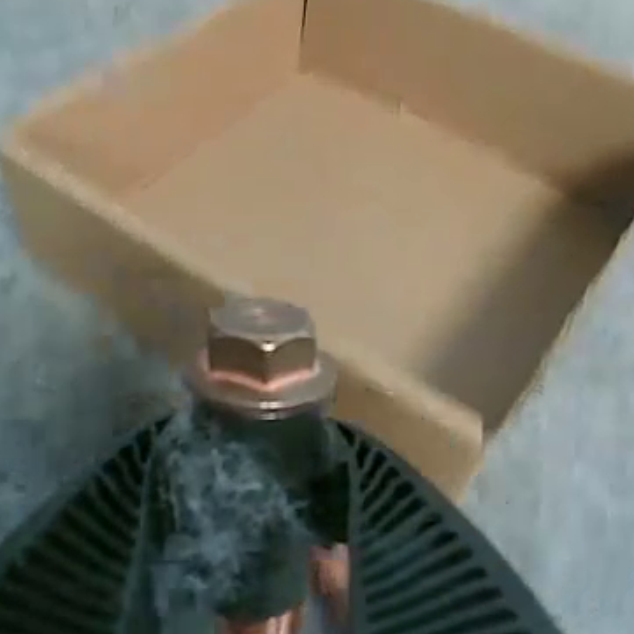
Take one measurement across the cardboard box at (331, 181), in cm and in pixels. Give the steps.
Actual size: about 16.6 cm
Endpoints: (106, 72), (580, 302)
Apparent size = sqrt((580 - 106)^2 + (302 - 72)^2) = 527 px
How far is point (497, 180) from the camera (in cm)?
29.3
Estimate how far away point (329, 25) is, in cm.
30.9
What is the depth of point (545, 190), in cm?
29.1
